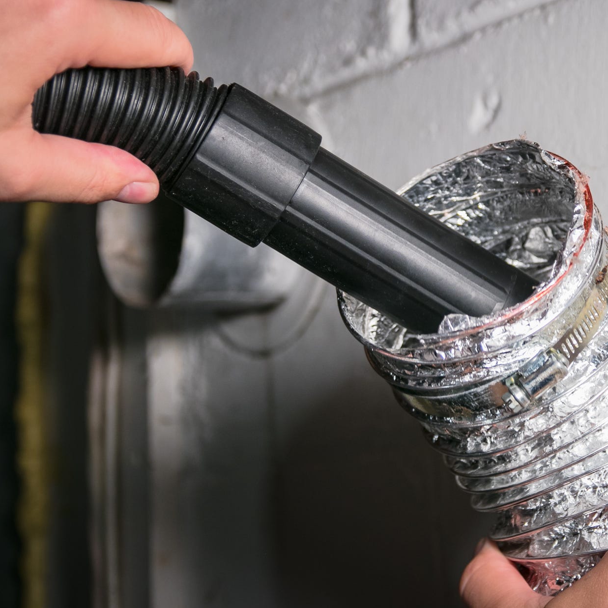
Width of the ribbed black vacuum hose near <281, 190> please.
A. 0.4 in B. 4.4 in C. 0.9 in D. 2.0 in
D. 2.0 in
